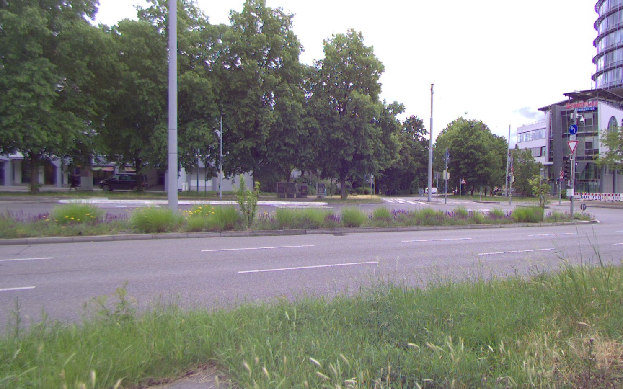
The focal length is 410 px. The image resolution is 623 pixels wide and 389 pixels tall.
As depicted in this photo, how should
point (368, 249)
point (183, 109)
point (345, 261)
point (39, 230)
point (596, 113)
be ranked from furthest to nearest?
point (596, 113) → point (183, 109) → point (39, 230) → point (368, 249) → point (345, 261)

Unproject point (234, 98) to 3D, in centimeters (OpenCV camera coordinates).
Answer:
(-576, -702, 3191)

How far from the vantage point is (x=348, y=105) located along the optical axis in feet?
105

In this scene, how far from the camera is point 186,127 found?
3007 centimetres

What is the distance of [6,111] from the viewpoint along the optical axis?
2470 centimetres

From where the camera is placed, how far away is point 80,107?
2929 centimetres

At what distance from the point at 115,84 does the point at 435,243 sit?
1018 inches

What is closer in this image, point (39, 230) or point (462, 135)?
point (39, 230)

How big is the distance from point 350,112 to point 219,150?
1174cm

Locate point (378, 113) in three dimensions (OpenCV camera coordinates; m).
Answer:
(5.83, -6.69, 35.00)

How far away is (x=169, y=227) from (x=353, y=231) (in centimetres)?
626

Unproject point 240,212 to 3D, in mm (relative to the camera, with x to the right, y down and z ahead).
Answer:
(-2493, 622, 14918)

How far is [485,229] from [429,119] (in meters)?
27.0

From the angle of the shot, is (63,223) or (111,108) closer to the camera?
(63,223)

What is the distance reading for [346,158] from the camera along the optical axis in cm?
3620

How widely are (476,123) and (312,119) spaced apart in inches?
1477

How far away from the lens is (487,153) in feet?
192

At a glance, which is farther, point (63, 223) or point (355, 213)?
point (355, 213)

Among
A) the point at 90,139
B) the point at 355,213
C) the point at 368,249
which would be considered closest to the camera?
the point at 368,249

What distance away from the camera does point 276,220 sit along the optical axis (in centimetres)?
1503

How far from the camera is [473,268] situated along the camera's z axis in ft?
25.4

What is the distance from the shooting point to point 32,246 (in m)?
10.5

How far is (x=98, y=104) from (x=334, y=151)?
684 inches
